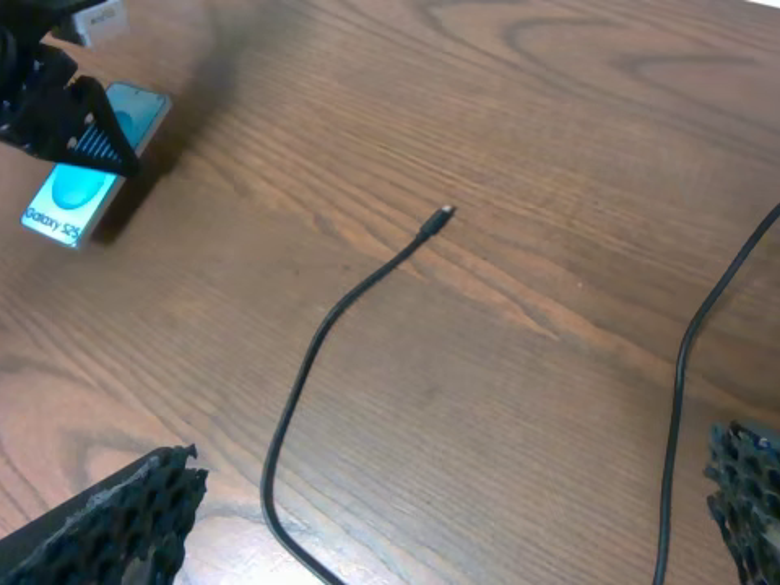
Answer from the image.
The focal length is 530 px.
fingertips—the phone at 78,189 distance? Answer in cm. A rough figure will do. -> 44
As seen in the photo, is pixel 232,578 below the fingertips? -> yes
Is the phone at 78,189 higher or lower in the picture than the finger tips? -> higher
